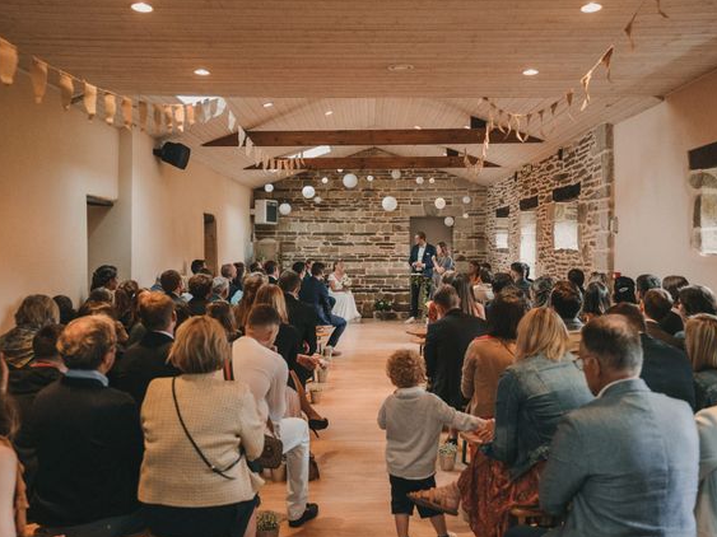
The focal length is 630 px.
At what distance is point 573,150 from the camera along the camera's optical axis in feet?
29.5

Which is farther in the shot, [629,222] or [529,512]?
[629,222]

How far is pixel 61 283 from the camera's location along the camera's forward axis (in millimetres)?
6245

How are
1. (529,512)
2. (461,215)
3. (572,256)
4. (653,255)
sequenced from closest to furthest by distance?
(529,512) → (653,255) → (572,256) → (461,215)

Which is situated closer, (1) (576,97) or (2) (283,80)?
(2) (283,80)

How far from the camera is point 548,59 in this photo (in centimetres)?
495

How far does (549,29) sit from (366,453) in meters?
3.39

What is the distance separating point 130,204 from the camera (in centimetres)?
775

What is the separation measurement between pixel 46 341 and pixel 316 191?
43.5 feet

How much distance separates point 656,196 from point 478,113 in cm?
371

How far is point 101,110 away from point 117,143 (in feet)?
3.03

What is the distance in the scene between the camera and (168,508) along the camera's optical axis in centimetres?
230

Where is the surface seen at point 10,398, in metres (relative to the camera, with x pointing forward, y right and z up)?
(1.66, -0.90, -0.34)

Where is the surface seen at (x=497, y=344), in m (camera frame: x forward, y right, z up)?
(3.27, 0.72, -0.39)

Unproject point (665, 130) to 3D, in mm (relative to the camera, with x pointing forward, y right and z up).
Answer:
(6249, 3083, 1388)

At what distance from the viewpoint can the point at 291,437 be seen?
3.54 m

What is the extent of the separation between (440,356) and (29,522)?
250 centimetres

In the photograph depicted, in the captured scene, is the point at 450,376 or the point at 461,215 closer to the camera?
the point at 450,376

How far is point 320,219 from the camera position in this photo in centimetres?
1590

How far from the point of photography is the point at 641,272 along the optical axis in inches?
270

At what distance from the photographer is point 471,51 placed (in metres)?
4.75

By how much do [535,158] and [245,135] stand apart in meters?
5.10

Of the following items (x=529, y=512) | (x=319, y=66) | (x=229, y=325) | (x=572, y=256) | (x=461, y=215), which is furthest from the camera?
(x=461, y=215)
